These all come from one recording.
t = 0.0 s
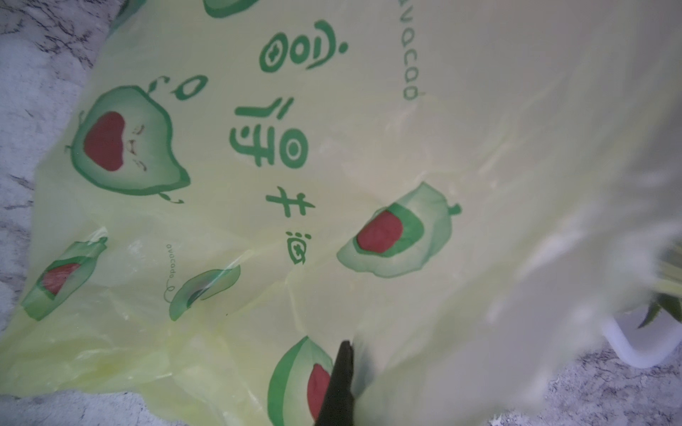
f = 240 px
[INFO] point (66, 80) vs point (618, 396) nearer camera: point (66, 80)
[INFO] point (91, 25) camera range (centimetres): 18.5
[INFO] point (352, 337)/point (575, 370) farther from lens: point (575, 370)
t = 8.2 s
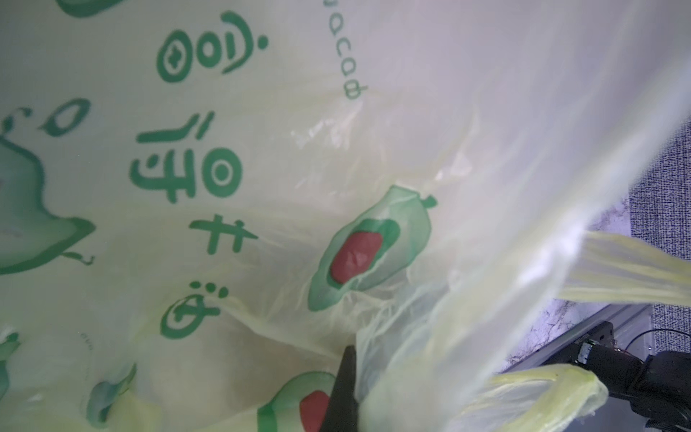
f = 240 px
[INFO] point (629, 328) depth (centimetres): 44.2
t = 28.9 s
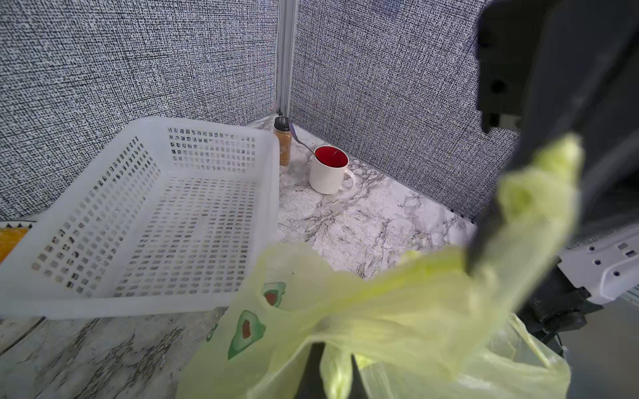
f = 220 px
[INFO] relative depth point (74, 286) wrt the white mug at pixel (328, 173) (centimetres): -21.7
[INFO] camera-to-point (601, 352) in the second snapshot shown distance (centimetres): 38.6
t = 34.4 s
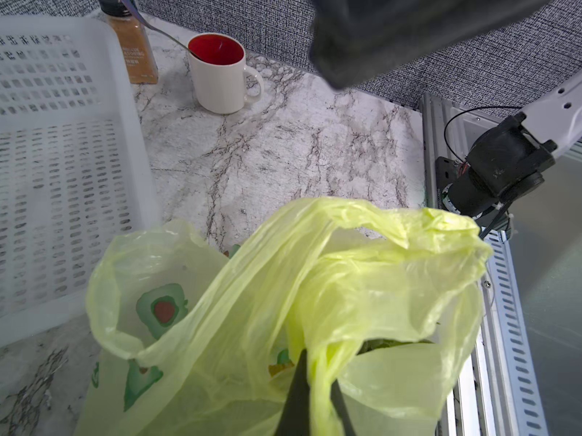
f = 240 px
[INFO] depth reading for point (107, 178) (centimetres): 32.6
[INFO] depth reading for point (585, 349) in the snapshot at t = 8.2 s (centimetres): 40.1
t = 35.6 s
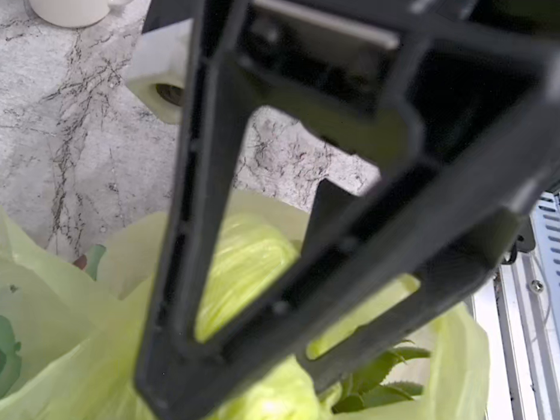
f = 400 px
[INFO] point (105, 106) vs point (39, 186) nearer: point (39, 186)
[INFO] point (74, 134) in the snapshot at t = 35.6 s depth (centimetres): 32.6
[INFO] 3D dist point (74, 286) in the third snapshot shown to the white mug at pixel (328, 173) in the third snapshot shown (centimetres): 41.2
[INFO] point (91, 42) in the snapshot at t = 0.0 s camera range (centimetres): 18.6
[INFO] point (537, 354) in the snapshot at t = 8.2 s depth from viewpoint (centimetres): 37.6
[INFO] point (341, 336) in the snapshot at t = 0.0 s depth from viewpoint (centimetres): 15.4
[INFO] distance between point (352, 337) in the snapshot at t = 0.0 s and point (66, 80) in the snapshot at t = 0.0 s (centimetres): 27.9
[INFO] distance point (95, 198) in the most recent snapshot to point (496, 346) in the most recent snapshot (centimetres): 33.5
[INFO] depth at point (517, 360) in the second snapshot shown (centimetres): 35.8
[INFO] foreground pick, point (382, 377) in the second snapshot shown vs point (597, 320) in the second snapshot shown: point (382, 377) in the second snapshot shown
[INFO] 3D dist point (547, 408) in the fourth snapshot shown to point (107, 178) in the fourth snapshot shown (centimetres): 60.6
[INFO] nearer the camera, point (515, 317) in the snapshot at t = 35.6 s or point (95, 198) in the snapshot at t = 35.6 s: point (95, 198) in the snapshot at t = 35.6 s
